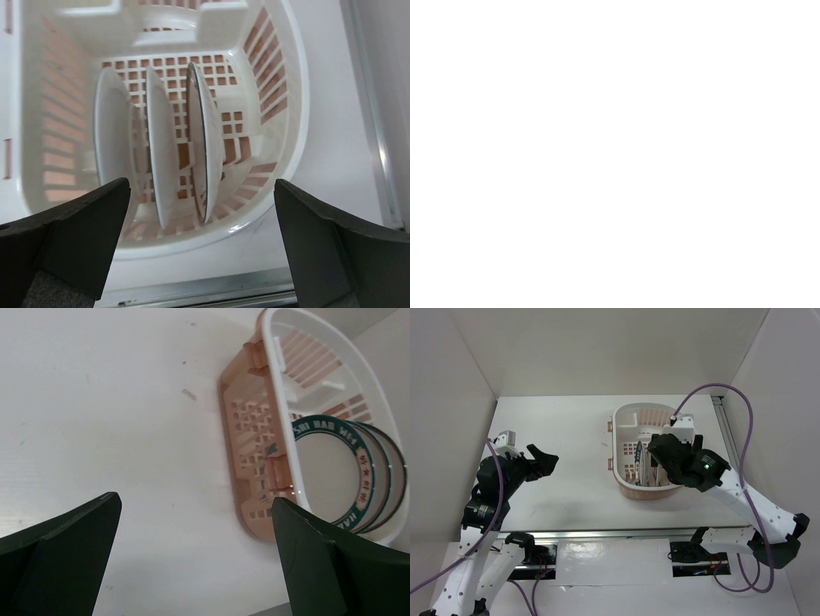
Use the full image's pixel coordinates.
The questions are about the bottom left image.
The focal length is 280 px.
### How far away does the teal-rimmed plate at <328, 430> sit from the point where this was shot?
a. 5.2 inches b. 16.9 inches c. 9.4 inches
b.

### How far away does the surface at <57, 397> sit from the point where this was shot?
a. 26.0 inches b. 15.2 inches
b.

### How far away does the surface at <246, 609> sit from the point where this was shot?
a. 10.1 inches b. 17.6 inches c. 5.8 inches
b.

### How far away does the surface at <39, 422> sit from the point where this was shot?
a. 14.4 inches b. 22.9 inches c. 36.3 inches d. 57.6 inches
a.

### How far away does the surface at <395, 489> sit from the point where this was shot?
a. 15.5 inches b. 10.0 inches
a.

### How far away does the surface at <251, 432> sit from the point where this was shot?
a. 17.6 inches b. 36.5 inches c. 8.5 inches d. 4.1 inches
a.

